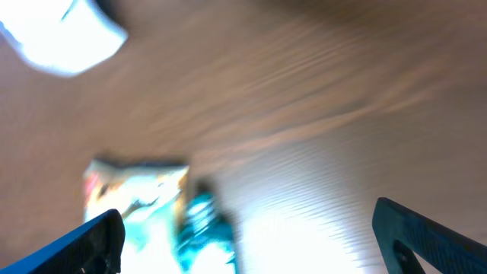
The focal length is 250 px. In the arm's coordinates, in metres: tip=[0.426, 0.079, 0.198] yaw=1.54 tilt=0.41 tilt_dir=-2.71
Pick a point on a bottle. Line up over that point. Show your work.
Bottle: pixel (207, 256)
Going straight down, the gripper lands at: (274, 153)
Gap right in the image ≈ -0.074 m
Gap up in the image ≈ -0.120 m
Image right, in the arm's axes = (cos(yaw), sin(yaw)) = (cos(1.54), sin(1.54)) = (0.031, 1.000)
Image up, in the arm's axes = (-sin(yaw), cos(yaw)) = (-1.000, 0.031)
Move = gap right × image right + gap up × image up = -0.074 × (0.031, 1.000) + (-0.120) × (-1.000, 0.031) = (0.118, -0.078) m
New position = tip + move = (0.426, 0.079) + (0.118, -0.078) = (0.544, 0.001) m
Distance to move = √(0.118² + (-0.078)²) = 0.141 m
Lined up before moving (within 0.02 m)? 0.141 ≥ 0.02, so no
